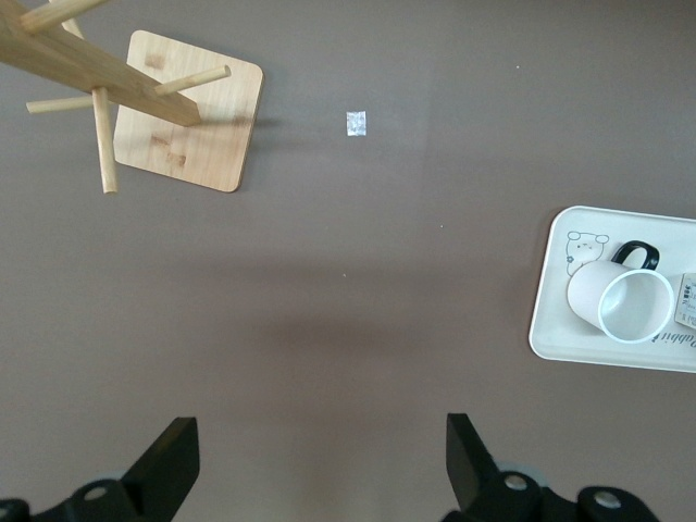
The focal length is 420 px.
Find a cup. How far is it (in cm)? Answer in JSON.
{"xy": [626, 301], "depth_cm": 59.6}
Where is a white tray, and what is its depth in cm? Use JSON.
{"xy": [559, 336], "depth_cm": 60.0}
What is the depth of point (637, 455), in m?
0.65
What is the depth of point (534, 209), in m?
0.56
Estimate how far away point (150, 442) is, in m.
0.61
